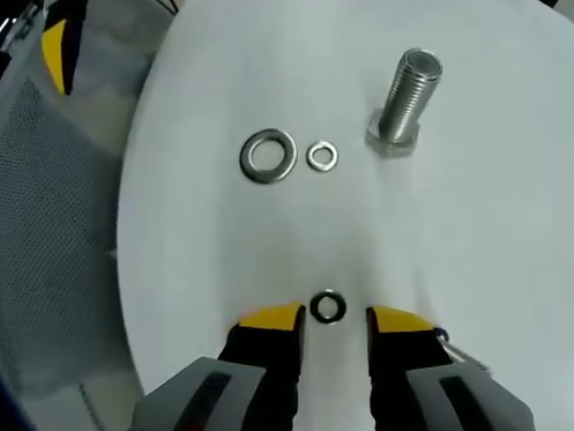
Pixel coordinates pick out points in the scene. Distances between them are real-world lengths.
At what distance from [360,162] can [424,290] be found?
8.4cm

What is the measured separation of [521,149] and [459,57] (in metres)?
0.099

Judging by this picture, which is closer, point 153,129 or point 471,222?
point 471,222

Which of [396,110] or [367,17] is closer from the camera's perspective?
[396,110]

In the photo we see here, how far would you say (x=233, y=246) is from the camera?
14.1cm

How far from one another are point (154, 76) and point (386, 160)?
230 millimetres

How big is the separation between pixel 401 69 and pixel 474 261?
11.5cm

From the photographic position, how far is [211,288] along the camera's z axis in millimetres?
138

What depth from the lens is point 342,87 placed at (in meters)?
0.150

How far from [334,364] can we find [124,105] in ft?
0.901

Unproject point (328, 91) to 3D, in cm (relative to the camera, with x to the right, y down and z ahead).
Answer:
(2.6, -8.5, 15.1)

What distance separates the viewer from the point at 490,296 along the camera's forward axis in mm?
106

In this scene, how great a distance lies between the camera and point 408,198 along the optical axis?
0.420 feet

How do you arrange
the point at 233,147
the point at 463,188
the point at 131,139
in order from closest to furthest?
the point at 463,188 → the point at 233,147 → the point at 131,139

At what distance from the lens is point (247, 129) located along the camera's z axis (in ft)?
0.509

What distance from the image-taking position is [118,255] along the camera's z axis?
158 mm

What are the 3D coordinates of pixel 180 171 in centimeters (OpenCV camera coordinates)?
(-7.5, -2.9, 15.9)

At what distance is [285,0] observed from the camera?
0.614ft

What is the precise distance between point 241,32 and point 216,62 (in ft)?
0.143

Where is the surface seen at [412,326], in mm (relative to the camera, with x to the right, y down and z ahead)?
(44, 41, 74)

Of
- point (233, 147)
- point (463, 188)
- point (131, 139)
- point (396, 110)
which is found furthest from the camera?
point (131, 139)

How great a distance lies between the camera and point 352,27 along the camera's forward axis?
16.3 centimetres

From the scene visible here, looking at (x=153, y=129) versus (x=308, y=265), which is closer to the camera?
(x=308, y=265)
